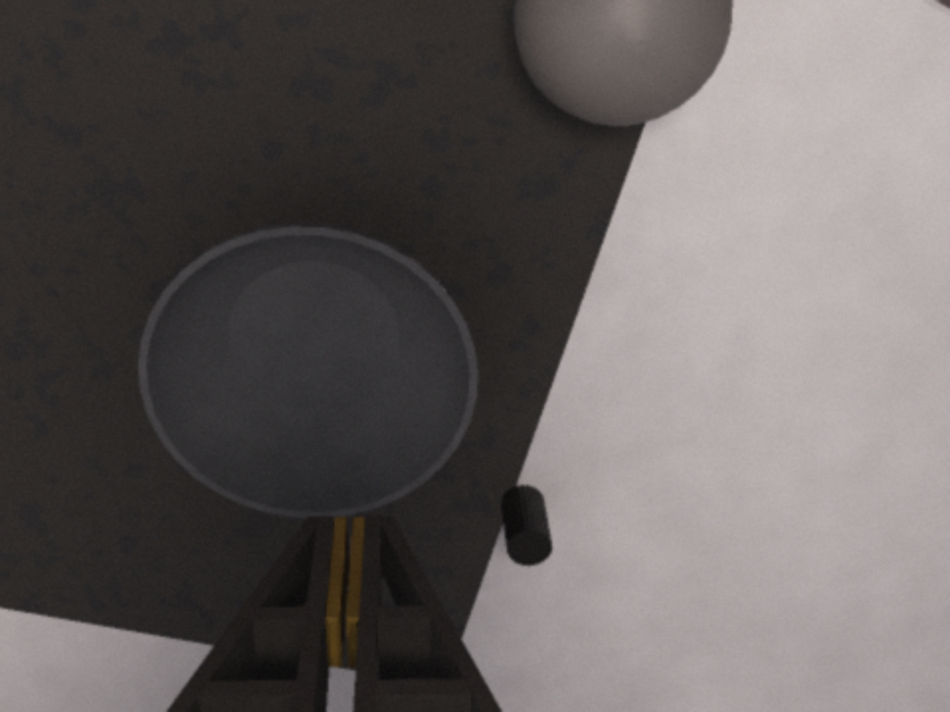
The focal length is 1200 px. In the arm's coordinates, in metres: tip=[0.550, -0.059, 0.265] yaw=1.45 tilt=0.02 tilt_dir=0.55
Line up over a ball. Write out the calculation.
Ball: pixel (622, 54)
Spot straight below the gripper: (376, 43)
Offset right in the image ≈ 0.072 m
Offset up in the image ≈ 0.013 m
Image right, in the arm's axes = (cos(yaw), sin(yaw)) = (cos(1.45), sin(1.45)) = (0.121, 0.993)
Image up, in the arm's axes = (-sin(yaw), cos(yaw)) = (-0.993, 0.121)
Move = offset right * image right + offset up * image up = 0.072 * (0.121, 0.993) + 0.013 * (-0.993, 0.121) = (-0.004, 0.073) m
New position = tip + move = (0.550, -0.059) + (-0.004, 0.073) = (0.546, 0.014) m
Length of the move = sqrt((-0.004)^2 + 0.073^2) = 0.073 m
Lined up already (within 0.02 m)? 0.073 >= 0.02, so no
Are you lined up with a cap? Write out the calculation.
Cap: pixel (525, 525)
Spot straight below the gripper: (376, 43)
Offset right in the image ≈ 0.054 m
Offset up in the image ≈ -0.187 m
Image right, in the arm's axes = (cos(yaw), sin(yaw)) = (cos(1.45), sin(1.45)) = (0.121, 0.993)
Image up, in the arm's axes = (-sin(yaw), cos(yaw)) = (-0.993, 0.121)
Move = offset right * image right + offset up * image up = 0.054 * (0.121, 0.993) + (-0.187) * (-0.993, 0.121) = (0.192, 0.031) m
New position = tip + move = (0.550, -0.059) + (0.192, 0.031) = (0.742, -0.028) m
Length of the move = sqrt(0.192^2 + 0.031^2) = 0.194 m
Lined up (within 0.02 m)? 0.194 >= 0.02, so no
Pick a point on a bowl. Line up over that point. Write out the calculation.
Bowl: pixel (307, 370)
Spot straight below the gripper: (376, 43)
Offset right in the image ≈ -0.031 m
Offset up in the image ≈ -0.127 m
Image right, in the arm's axes = (cos(yaw), sin(yaw)) = (cos(1.45), sin(1.45)) = (0.121, 0.993)
Image up, in the arm's axes = (-sin(yaw), cos(yaw)) = (-0.993, 0.121)
Move = offset right * image right + offset up * image up = -0.031 * (0.121, 0.993) + (-0.127) * (-0.993, 0.121) = (0.122, -0.046) m
New position = tip + move = (0.550, -0.059) + (0.122, -0.046) = (0.672, -0.105) m
Length of the move = sqrt(0.122^2 + (-0.046)^2) = 0.130 m
Lined up already (within 0.02 m)? 0.130 >= 0.02, so no
